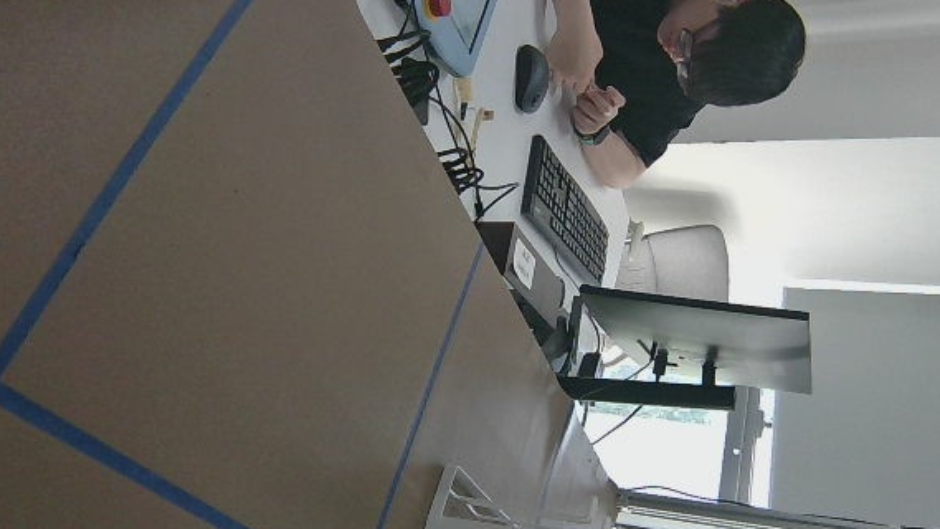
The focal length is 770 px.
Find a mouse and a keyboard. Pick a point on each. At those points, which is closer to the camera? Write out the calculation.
Mouse: pixel (532, 68), depth ≈ 120.2 cm
Keyboard: pixel (559, 209), depth ≈ 136.6 cm
Depths: 120.2 < 136.6
Closer: mouse
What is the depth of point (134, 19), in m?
0.440
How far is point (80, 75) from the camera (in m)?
0.411
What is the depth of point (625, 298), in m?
1.085
